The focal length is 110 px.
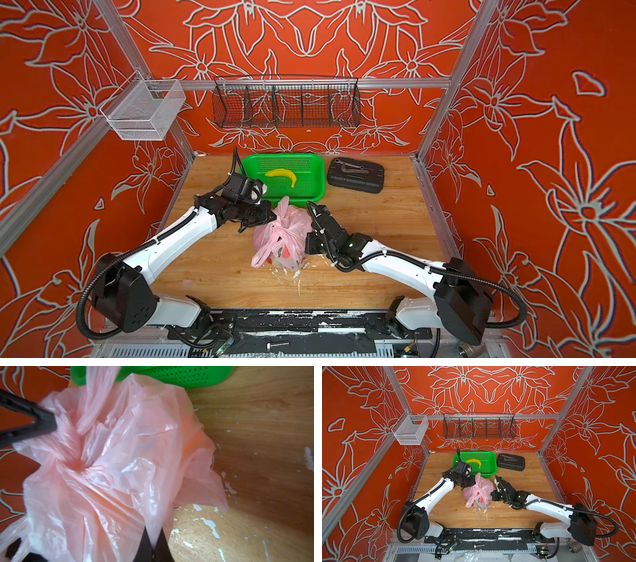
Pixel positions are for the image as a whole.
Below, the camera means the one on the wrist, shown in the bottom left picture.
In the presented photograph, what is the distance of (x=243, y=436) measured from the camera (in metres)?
0.167

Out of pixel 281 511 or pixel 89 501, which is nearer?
pixel 89 501

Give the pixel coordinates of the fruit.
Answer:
(197,440)

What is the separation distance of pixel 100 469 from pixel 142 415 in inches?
2.17

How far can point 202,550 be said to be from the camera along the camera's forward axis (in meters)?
0.166

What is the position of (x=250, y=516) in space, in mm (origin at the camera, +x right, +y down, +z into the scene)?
(131, 71, 148)

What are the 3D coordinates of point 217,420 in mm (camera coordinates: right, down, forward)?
(110, -65, 187)

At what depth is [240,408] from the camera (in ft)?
0.572

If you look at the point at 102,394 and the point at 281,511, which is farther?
the point at 281,511

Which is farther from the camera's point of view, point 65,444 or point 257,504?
point 257,504

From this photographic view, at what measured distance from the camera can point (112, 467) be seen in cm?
9.1

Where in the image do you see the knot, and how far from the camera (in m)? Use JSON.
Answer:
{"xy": [79, 466], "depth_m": 0.104}

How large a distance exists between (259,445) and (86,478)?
22.1 centimetres

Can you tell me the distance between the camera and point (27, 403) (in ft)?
0.302

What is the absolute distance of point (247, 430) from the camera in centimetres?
16.5

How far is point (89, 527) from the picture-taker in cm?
8.7

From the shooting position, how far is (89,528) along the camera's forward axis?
0.086 metres

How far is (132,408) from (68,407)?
0.223 ft

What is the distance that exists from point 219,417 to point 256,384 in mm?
65
